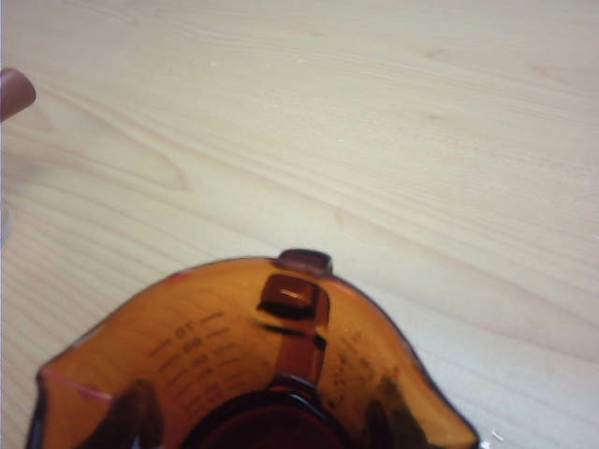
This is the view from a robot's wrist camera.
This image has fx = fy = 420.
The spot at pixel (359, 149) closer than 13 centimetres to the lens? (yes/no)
no
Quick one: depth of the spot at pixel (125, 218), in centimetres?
The spot at pixel (125, 218) sits about 19.3 centimetres away.
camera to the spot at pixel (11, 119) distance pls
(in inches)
10.5 inches from the camera.
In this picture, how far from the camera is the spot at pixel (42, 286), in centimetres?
The camera is 16.7 centimetres from the spot at pixel (42, 286).
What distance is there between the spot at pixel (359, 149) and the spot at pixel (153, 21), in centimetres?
Just about 26.7 centimetres.
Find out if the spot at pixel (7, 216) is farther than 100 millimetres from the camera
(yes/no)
yes
